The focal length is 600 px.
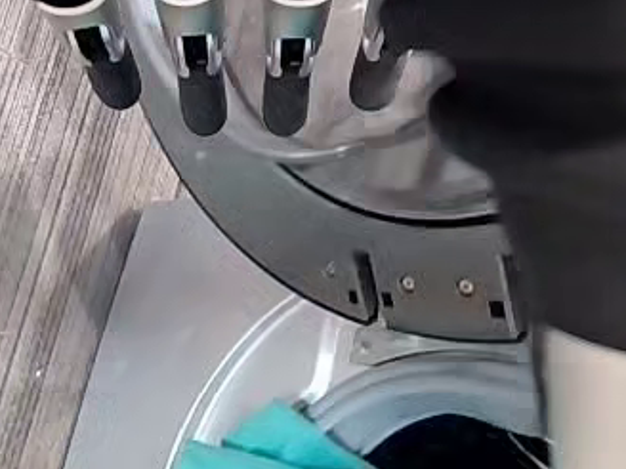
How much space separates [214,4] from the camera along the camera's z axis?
13.4 cm

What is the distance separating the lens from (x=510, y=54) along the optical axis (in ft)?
0.202

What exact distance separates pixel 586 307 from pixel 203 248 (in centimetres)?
44.3

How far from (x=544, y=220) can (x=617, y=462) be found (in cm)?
3.7

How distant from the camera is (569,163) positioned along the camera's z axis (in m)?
0.063

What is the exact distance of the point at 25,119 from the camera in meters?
0.519

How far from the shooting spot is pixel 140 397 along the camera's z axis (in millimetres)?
493

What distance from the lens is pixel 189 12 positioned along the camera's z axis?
129 millimetres

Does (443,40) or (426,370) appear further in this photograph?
(426,370)

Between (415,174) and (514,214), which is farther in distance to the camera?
(415,174)

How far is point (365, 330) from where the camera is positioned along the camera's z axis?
1.280 feet

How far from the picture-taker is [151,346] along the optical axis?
1.649ft

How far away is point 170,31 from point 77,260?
0.470 m

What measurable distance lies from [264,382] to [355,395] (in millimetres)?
70

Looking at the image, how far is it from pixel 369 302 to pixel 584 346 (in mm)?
246

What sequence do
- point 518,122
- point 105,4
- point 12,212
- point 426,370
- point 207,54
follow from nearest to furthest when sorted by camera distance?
point 518,122
point 105,4
point 207,54
point 426,370
point 12,212

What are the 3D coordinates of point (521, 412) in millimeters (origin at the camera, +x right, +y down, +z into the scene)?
(109, 93, 331)

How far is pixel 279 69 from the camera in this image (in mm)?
169

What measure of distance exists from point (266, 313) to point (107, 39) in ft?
1.047

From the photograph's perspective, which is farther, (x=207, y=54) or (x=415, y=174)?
(x=415, y=174)

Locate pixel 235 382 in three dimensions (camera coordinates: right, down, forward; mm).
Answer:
(-57, 107, 435)

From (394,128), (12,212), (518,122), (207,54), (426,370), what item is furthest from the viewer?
(12,212)

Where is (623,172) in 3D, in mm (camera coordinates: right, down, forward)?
(30, -6, 62)
